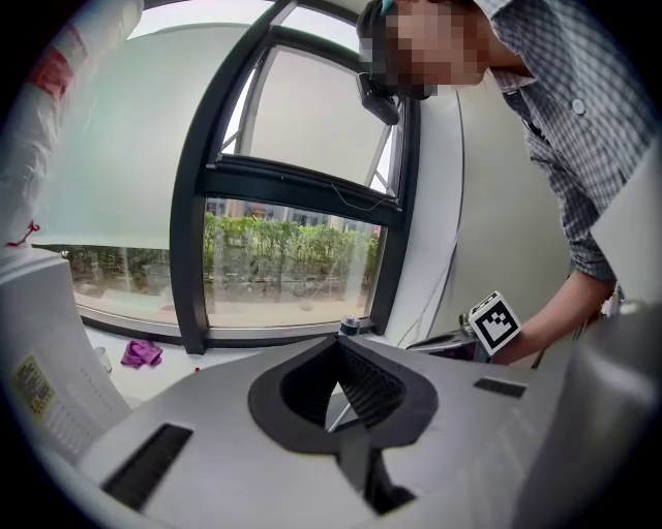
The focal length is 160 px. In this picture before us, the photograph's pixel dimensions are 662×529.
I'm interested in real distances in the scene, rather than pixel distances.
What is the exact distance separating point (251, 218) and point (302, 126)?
0.523m

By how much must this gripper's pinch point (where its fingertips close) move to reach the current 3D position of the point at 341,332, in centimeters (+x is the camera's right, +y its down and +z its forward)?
(2.6, 19.1, 40.8)

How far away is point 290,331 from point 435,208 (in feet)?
2.886

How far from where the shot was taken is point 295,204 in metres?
0.549

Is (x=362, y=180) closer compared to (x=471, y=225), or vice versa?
(x=471, y=225)

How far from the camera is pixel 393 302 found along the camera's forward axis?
2.657ft

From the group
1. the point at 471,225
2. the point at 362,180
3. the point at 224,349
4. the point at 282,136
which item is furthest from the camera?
the point at 362,180

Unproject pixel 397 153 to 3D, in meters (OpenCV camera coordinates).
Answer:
(0.356, -0.593, 0.708)

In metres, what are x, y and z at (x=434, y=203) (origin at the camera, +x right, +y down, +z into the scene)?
(0.464, -0.270, 0.605)

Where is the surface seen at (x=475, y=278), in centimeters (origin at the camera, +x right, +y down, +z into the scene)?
(51.6, 5.7, 44.4)

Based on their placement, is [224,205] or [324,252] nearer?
[224,205]

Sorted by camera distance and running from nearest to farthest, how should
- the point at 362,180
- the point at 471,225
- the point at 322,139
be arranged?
the point at 471,225
the point at 322,139
the point at 362,180

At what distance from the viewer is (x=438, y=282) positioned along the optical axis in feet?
1.902

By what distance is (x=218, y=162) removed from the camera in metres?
0.388

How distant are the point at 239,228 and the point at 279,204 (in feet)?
0.642

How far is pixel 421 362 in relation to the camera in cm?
5.8

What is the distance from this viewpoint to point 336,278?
808mm

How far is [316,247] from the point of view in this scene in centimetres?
72.1

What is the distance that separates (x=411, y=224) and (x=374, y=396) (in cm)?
81.6

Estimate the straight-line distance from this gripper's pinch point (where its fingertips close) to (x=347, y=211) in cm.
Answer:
58.3

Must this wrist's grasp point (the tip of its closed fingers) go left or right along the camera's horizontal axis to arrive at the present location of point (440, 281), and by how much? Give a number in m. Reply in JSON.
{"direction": "right", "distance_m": 0.443}

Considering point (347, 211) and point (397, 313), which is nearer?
point (347, 211)

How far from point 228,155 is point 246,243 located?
33.7 centimetres

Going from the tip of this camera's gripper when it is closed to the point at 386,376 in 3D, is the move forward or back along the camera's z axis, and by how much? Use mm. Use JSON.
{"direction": "back", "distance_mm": 53}

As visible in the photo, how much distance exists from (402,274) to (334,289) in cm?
36.8

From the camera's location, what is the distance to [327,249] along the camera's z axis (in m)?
0.747

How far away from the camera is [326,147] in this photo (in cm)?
69.1
